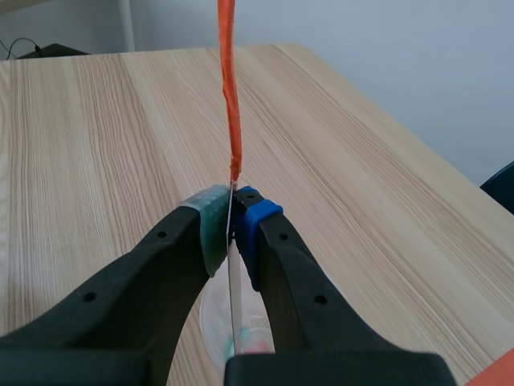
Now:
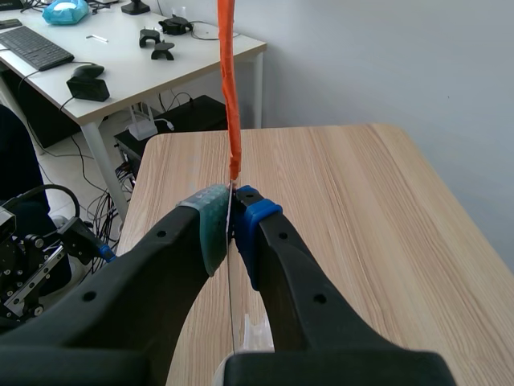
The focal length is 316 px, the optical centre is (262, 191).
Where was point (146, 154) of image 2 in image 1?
out of view
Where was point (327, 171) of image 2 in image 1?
[243, 87]
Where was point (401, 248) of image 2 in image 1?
[343, 149]
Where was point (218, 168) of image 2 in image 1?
[106, 94]
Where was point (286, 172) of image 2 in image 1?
[197, 91]
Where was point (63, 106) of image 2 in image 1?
out of view
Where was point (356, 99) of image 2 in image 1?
[242, 37]
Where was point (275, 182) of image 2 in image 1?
[188, 102]
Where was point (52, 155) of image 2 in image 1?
out of view
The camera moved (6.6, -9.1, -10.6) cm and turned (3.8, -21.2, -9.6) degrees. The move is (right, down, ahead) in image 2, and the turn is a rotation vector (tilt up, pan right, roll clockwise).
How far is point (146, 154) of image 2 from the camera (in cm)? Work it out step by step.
In image 1: out of view, so can't triangulate
Depth ~ 68.9 cm
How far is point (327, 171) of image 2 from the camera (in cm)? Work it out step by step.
In image 1: (243, 87)
Lens distortion: small
With the camera's turn undone = (243, 87) rotated by (-3.8, 21.2, 9.6) degrees = (379, 113)
Parallax in y = 113 - 171 = -58 px
Pixels from centre = 113 - 191 = -78 px
Depth = (focal length * move down - pixels from centre * move ahead) / parallax = (316 * (-9.1) - (-78) * (-10.6)) / (-58) = (-2875.6 - 826.8) / (-58) = -3702.4 / (-58) = 63.8 cm
